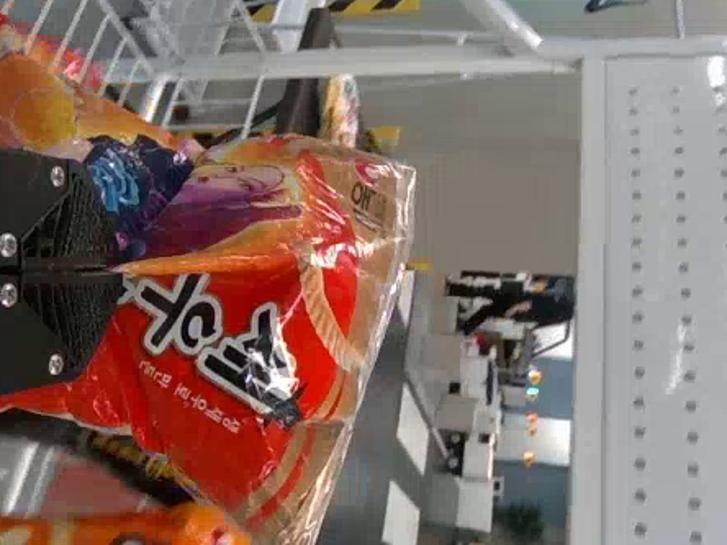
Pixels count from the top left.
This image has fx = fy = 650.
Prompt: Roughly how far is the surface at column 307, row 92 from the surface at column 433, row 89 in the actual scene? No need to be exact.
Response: around 82 cm

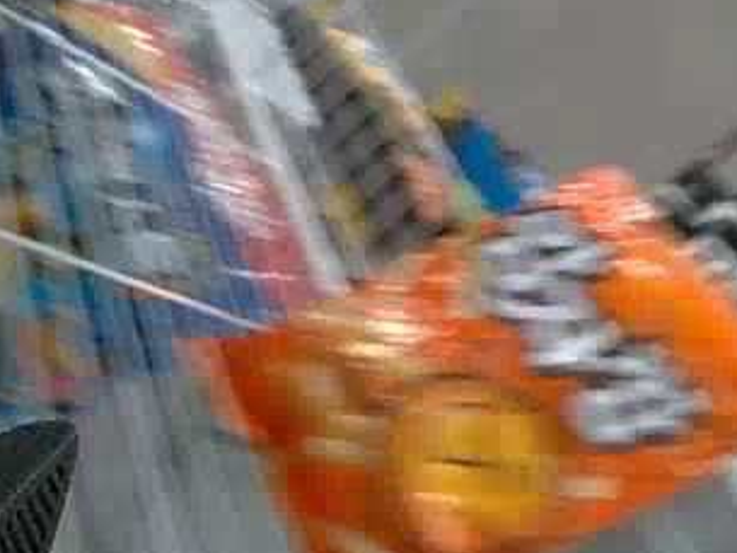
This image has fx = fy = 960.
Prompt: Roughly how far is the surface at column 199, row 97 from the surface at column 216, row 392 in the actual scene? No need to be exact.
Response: around 28 cm

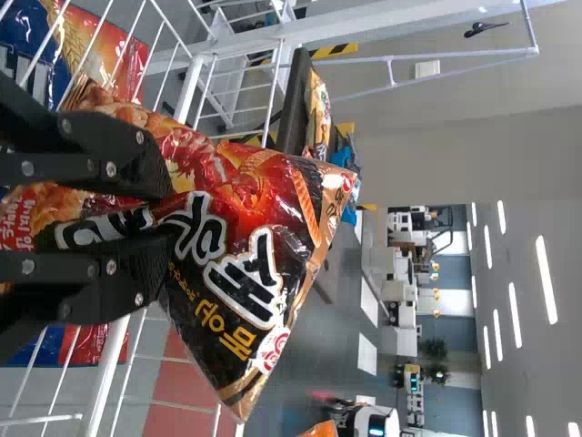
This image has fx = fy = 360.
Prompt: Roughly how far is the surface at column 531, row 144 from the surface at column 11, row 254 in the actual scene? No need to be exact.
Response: around 207 cm

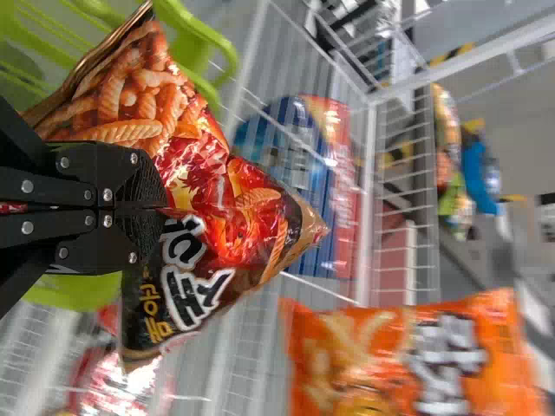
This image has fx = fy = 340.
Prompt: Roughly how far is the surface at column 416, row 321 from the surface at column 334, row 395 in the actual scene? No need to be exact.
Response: around 10 cm

